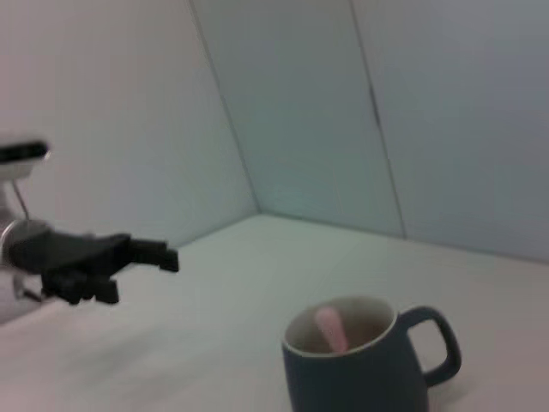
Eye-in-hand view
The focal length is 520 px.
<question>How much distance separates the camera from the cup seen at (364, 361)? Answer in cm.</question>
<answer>The cup seen at (364, 361) sits about 31.1 centimeters away.</answer>
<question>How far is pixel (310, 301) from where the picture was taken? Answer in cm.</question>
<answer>59.2 centimeters from the camera.</answer>
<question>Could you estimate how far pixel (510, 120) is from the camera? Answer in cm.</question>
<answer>Estimated at 49.9 centimeters.</answer>
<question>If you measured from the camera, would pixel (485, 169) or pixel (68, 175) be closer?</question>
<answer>That's pixel (485, 169).</answer>
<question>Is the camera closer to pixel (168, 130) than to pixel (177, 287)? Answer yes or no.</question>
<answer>No</answer>
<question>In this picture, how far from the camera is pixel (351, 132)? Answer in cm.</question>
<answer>That's 70.4 centimeters.</answer>
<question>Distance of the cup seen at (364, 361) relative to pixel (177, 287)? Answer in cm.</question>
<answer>48.4 centimeters</answer>
